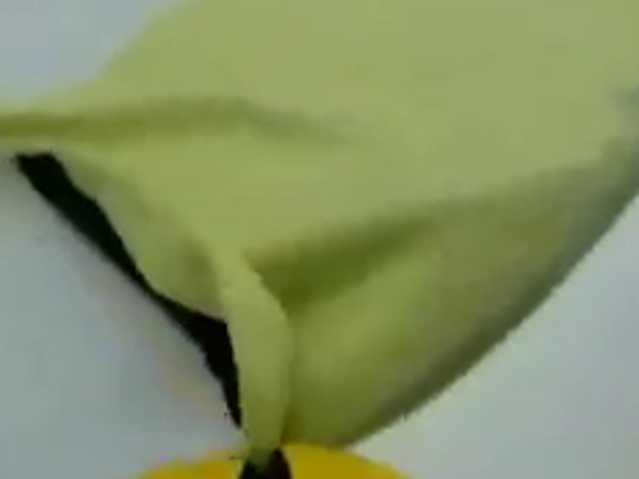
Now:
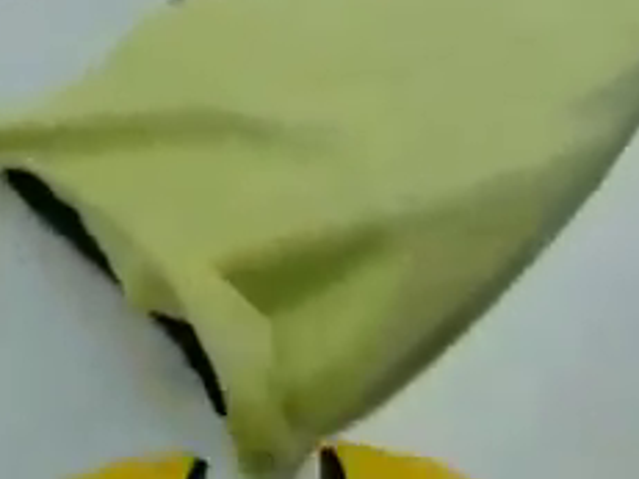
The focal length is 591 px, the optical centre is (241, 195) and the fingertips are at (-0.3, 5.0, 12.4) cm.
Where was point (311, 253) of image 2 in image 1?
[339, 246]
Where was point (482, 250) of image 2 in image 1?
[512, 251]
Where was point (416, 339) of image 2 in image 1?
[455, 338]
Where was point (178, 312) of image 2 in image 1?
[207, 306]
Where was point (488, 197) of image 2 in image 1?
[520, 194]
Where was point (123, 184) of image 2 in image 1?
[144, 174]
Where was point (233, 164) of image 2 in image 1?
[261, 156]
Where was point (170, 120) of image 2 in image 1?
[193, 110]
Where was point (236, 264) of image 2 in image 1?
[267, 256]
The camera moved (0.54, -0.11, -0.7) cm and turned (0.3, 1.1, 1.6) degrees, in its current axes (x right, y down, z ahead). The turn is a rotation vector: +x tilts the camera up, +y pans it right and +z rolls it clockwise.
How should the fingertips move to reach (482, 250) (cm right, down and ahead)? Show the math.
Same point in image 1: (512, 251)
Lens distortion: too large to triangulate
Depth by eye ≈ 15.2 cm
Right of the camera ≈ 6.6 cm
Down from the camera ≈ 1.5 cm
From the fingertips = (right, down, depth) − fingertips = (6.6, 1.5, 15.2) − (-0.3, 5.0, 12.4) = (6.9, -3.5, 2.8) cm
Would the fingertips close on that exact spot? no
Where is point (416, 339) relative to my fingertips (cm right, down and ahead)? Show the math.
Same point in image 1: (455, 338)
Lens distortion: too large to triangulate
Depth by eye ≈ 14.5 cm
Right of the camera ≈ 4.5 cm
Down from the camera ≈ 3.7 cm
From the fingertips = (right, down, depth) − fingertips = (4.5, 3.7, 14.5) − (-0.3, 5.0, 12.4) = (4.8, -1.3, 2.1) cm
Would the fingertips close on that exact spot? no
